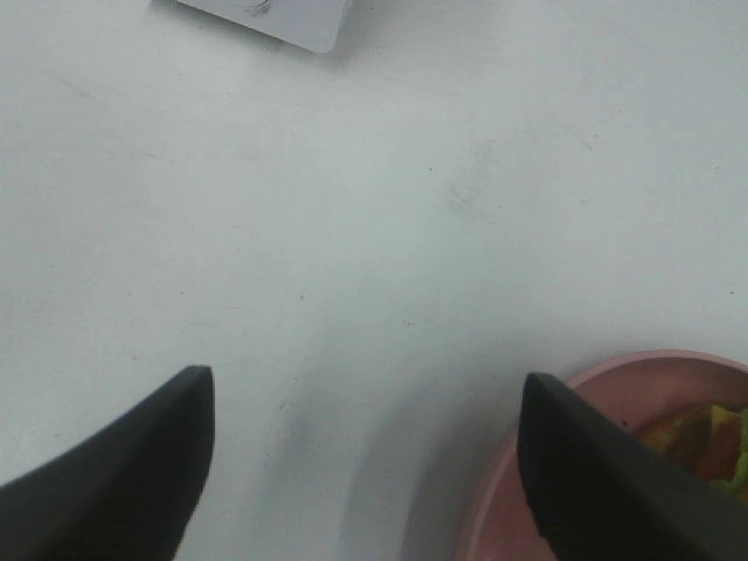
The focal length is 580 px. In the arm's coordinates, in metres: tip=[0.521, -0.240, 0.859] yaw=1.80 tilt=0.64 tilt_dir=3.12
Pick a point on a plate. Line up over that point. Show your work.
Plate: pixel (505, 521)
Where the gripper would land: (316, 410)
Offset right in the picture ≈ 0.070 m
Offset up in the picture ≈ -0.040 m
Picture right, in the arm's axes = (cos(yaw), sin(yaw)) = (cos(1.80), sin(1.80)) = (-0.227, 0.974)
Picture up, in the arm's axes = (-sin(yaw), cos(yaw)) = (-0.974, -0.227)
Move = offset right · picture right + offset up · picture up = 0.070 · (-0.227, 0.974) + (-0.040) · (-0.974, -0.227) = (0.023, 0.077) m
Target = tip + move = (0.521, -0.240) + (0.023, 0.077) = (0.544, -0.163) m
Distance to move = √(0.023² + 0.077²) = 0.080 m
Lined up already (within 0.02 m)? 0.080 ≥ 0.02, so no
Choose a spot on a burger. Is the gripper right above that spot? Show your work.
Burger: pixel (714, 435)
Where the gripper would land: (316, 410)
Offset right in the picture ≈ 0.139 m
Offset up in the picture ≈ -0.009 m
Picture right, in the arm's axes = (cos(yaw), sin(yaw)) = (cos(1.80), sin(1.80)) = (-0.227, 0.974)
Picture up, in the arm's axes = (-sin(yaw), cos(yaw)) = (-0.974, -0.227)
Move = offset right · picture right + offset up · picture up = 0.139 · (-0.227, 0.974) + (-0.009) · (-0.974, -0.227) = (-0.023, 0.137) m
Target = tip + move = (0.521, -0.240) + (-0.023, 0.137) = (0.498, -0.103) m
Distance to move = √((-0.023)² + 0.137²) = 0.139 m
Lined up (within 0.02 m)? 0.139 ≥ 0.02, so no
